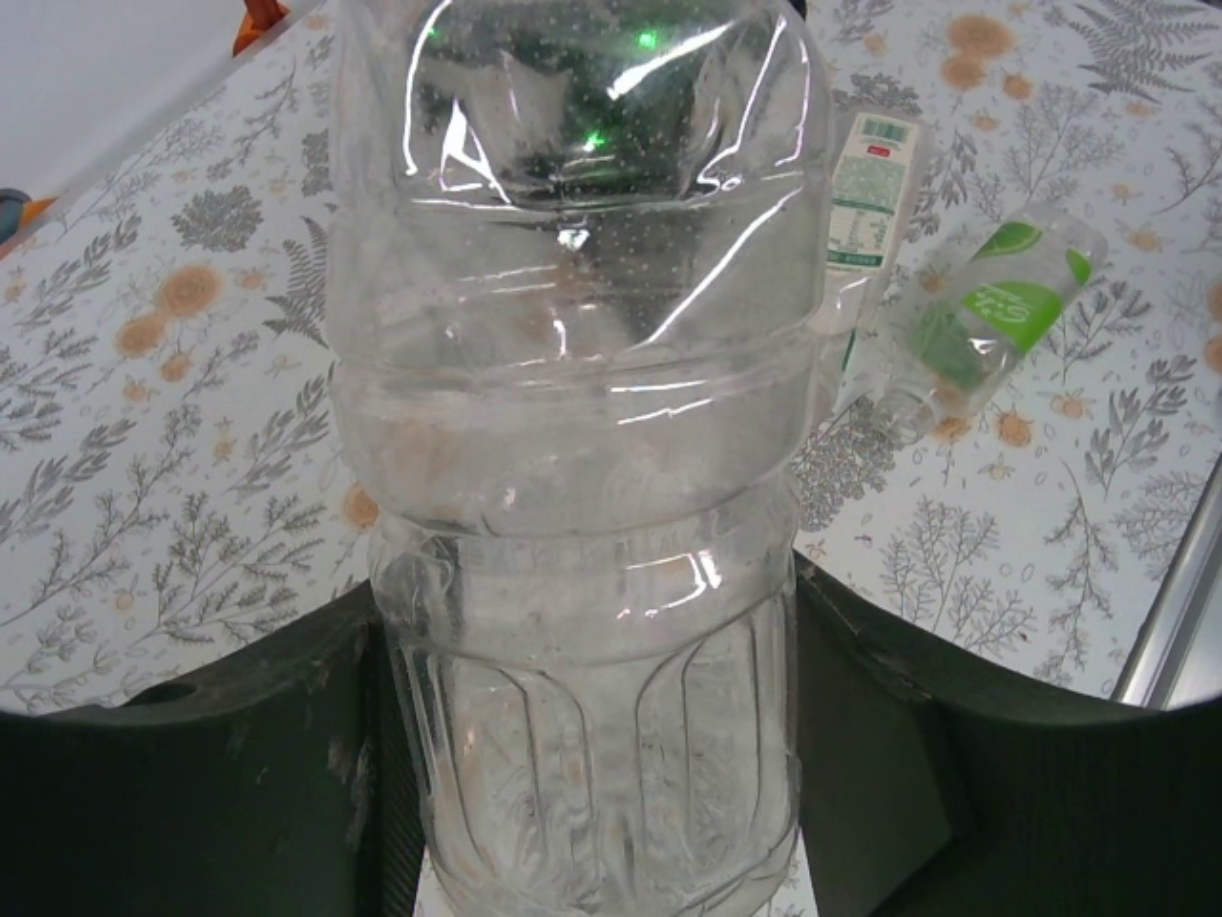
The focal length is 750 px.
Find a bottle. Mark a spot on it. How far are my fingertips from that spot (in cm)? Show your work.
Where the fingertips would meet: pixel (610, 554), depth ≈ 14.9 cm
Bottle: pixel (1041, 256), depth ≈ 39.8 cm
Forward = object depth − fingertip depth = 39.8 − 14.9 = 24.9 cm
Right of the fingertips ≈ 23.4 cm
Down from the fingertips ≈ -12.8 cm
Straight-line distance = √(forward² + right² + down²) = √(24.9² + 23.4² + (-12.8)²) = 36.5 cm
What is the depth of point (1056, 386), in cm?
43.4
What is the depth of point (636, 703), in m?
0.104
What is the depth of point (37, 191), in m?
0.536
